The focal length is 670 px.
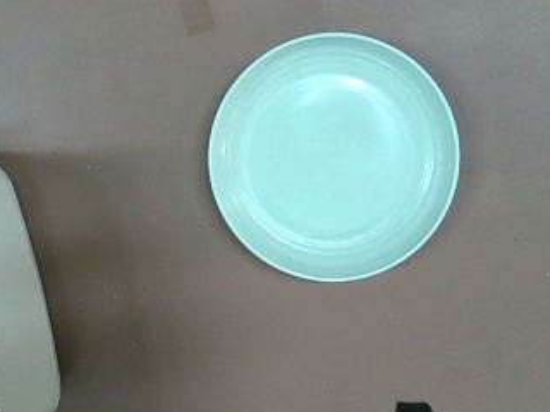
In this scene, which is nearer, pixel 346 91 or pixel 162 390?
pixel 346 91

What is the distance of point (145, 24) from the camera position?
53.9cm

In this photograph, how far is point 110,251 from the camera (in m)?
0.570

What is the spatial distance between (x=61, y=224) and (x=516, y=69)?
1.314 feet

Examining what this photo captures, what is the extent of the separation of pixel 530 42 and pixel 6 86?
0.434 meters

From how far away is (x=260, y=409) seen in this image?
59.1cm

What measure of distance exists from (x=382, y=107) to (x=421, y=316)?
18.1 cm

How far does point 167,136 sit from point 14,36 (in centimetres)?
15.4

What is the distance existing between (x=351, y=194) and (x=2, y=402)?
30.6 centimetres

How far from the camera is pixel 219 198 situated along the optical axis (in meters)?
0.539

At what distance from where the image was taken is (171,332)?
1.906 ft

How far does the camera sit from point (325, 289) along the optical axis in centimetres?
57.3

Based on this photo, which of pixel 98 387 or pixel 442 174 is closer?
pixel 442 174

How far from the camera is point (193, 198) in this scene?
56.2 cm

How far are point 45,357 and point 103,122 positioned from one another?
20.0cm

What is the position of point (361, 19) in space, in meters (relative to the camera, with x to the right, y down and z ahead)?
(0.070, -0.152, 0.537)

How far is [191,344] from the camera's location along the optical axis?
583mm

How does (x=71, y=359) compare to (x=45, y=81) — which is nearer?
(x=45, y=81)

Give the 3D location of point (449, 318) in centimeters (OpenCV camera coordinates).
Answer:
(14.7, 9.4, 57.5)

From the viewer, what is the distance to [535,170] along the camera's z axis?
0.554 m

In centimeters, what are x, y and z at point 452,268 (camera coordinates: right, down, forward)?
(14.8, 5.2, 56.8)
